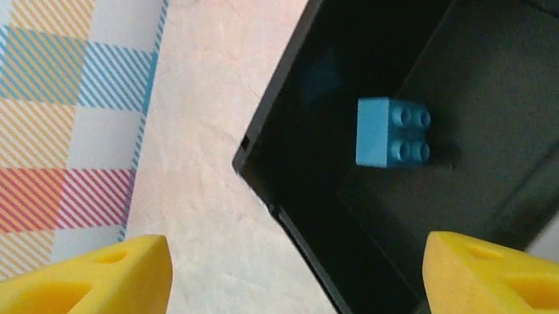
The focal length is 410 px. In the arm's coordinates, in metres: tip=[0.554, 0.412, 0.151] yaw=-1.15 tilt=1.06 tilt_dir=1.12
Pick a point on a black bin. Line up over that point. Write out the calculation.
Black bin: pixel (505, 58)
Where the gripper would land: (522, 232)
Error right in the image ≈ 0.005 m (measured parallel to the ground, though from here the point appears left of the landing spot)
Error up in the image ≈ 0.075 m
Image right, in the arm's axes = (cos(yaw), sin(yaw)) = (cos(-1.15), sin(-1.15)) = (0.408, -0.913)
Image up, in the arm's axes = (-sin(yaw), cos(yaw)) = (0.913, 0.408)
Move = error right · image right + error up · image up = 0.005 · (0.408, -0.913) + 0.075 · (0.913, 0.408) = (0.071, 0.026) m
Target = tip + move = (0.554, 0.412) + (0.071, 0.026) = (0.625, 0.438) m
Length of the move = √(0.071² + 0.026²) = 0.076 m
Lined up before moving (within 0.02 m)? 0.076 ≥ 0.02, so no
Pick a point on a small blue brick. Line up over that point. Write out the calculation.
Small blue brick: pixel (393, 133)
Where the gripper would land: (522, 232)
Error right in the image ≈ -0.039 m
Error up in the image ≈ 0.045 m
Image right, in the arm's axes = (cos(yaw), sin(yaw)) = (cos(-1.15), sin(-1.15)) = (0.408, -0.913)
Image up, in the arm's axes = (-sin(yaw), cos(yaw)) = (0.913, 0.408)
Move = error right · image right + error up · image up = -0.039 · (0.408, -0.913) + 0.045 · (0.913, 0.408) = (0.025, 0.054) m
Target = tip + move = (0.554, 0.412) + (0.025, 0.054) = (0.579, 0.466) m
Length of the move = √(0.025² + 0.054²) = 0.060 m
Lined up before moving (within 0.02 m)? 0.060 ≥ 0.02, so no
